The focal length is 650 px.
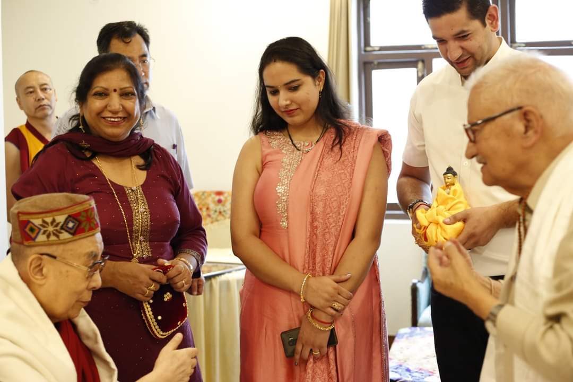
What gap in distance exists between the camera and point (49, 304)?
5.24 ft

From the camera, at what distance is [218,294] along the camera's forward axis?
4117mm

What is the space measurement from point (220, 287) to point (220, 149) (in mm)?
2585

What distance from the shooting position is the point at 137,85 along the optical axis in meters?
2.43

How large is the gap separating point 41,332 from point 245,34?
5181 mm

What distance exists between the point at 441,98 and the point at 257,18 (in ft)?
13.9

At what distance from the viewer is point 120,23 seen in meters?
3.16

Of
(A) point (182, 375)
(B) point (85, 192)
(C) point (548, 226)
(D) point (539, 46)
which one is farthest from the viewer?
(D) point (539, 46)

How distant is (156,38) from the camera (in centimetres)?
662

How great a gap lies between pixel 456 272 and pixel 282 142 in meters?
1.22

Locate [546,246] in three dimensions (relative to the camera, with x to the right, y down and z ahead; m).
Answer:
(0.53, 0.11, 1.32)

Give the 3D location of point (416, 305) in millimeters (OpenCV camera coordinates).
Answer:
(984, 868, 4895)

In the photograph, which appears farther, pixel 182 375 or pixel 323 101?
pixel 323 101

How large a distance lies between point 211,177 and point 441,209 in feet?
15.1

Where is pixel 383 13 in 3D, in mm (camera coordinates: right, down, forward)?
(935, -1704, 6195)

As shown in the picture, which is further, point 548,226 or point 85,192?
point 85,192

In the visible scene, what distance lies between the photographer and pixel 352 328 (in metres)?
2.42

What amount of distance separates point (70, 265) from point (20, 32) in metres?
5.95

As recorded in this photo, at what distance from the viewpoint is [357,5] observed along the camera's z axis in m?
6.16

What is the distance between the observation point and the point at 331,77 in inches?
102

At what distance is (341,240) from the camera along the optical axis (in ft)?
7.93

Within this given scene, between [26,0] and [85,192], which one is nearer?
[85,192]

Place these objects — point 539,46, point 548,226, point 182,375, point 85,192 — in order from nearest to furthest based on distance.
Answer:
point 548,226, point 182,375, point 85,192, point 539,46
